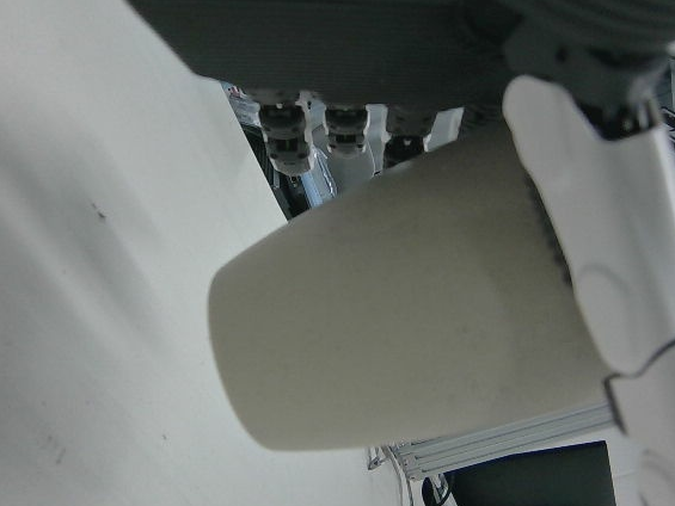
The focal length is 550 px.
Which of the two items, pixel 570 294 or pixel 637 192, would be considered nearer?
pixel 637 192

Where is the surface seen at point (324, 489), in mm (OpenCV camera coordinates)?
(-11, 196, 459)

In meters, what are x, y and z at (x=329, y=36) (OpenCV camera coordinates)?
(-0.001, -0.033, 0.084)

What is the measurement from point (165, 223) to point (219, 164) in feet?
0.470

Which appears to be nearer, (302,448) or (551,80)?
(551,80)

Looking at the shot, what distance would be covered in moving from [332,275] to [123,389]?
17.0 centimetres

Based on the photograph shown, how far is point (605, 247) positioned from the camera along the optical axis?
74 mm

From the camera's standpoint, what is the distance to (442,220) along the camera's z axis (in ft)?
0.357

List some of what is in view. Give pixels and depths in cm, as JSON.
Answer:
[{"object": "beige cup", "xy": [415, 316], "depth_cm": 10.9}]

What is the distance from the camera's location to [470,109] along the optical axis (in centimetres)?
12.1

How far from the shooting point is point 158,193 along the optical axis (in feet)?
1.119

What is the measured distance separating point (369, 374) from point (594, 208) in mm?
59

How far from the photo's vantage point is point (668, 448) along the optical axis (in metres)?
0.076

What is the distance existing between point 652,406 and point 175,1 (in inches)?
3.53

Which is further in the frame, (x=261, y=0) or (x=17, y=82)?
(x=17, y=82)

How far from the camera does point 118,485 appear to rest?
8.79 inches

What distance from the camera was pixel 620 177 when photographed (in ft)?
0.229

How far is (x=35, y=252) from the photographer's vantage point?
8.66 inches
